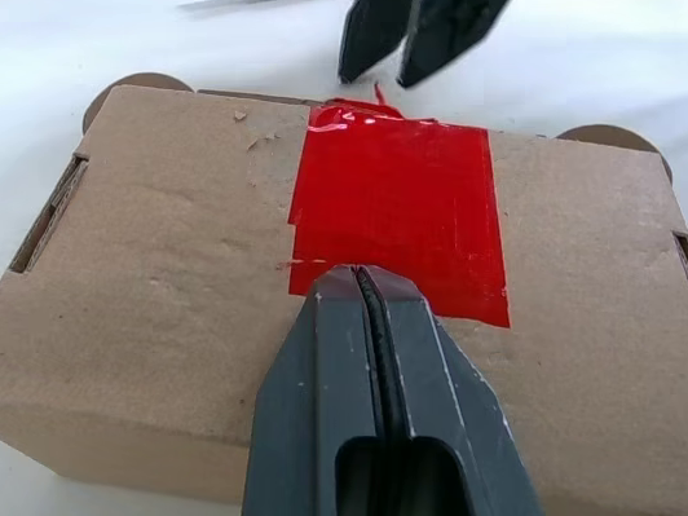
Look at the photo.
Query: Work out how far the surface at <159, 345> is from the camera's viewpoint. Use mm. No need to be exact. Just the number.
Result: 92
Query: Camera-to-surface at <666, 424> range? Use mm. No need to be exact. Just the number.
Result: 95
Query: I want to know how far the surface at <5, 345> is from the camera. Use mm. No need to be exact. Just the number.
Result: 89
